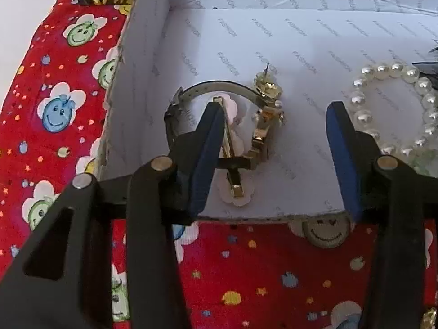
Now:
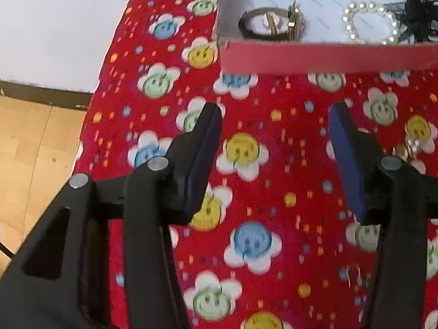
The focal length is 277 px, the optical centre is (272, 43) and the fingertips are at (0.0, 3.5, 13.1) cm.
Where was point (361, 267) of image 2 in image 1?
out of view
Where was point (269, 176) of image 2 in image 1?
out of view
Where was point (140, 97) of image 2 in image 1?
[25, 236]
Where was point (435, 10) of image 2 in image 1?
out of view
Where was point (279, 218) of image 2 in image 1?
out of view
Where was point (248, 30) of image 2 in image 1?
[181, 133]
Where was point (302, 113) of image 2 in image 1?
[278, 295]
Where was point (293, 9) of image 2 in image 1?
[264, 85]
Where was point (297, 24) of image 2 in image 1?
[272, 121]
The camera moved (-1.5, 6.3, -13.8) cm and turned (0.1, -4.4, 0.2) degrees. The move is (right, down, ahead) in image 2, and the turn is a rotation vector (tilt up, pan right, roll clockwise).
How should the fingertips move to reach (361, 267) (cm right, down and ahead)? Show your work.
Match in image 1: out of view, so can't triangulate
Estimated depth ≈ 14.3 cm
Right of the camera ≈ 6.4 cm
Down from the camera ≈ 16.2 cm
From the fingertips = (right, down, depth) - fingertips = (6.4, 16.2, 14.3) - (0.0, 3.5, 13.1) = (6.4, 12.7, 1.2) cm
Would the fingertips close on that exact spot? no
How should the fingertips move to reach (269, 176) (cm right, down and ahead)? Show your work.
Match in image 1: out of view, so can't triangulate
Estimated depth ≈ 19.3 cm
Right of the camera ≈ -0.2 cm
Down from the camera ≈ 10.1 cm
From the fingertips = (right, down, depth) - fingertips = (-0.2, 10.1, 19.3) - (0.0, 3.5, 13.1) = (-0.2, 6.6, 6.2) cm
Would the fingertips close on that exact spot? no
